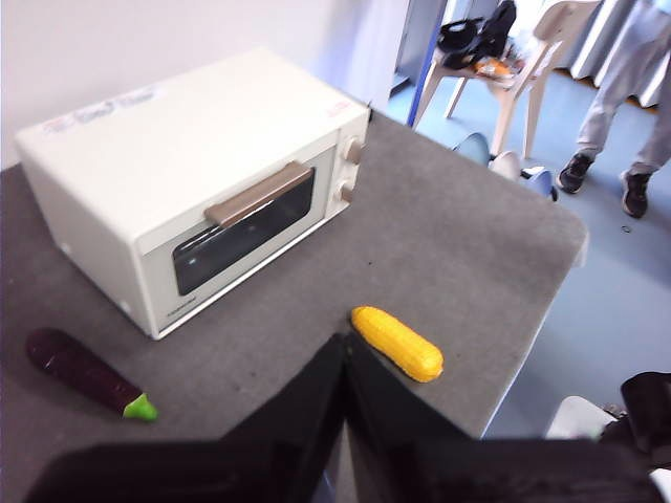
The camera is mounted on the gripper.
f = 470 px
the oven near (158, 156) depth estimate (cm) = 49.5
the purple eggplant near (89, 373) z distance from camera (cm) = 51.0
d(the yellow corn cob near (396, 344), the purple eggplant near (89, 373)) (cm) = 34.4
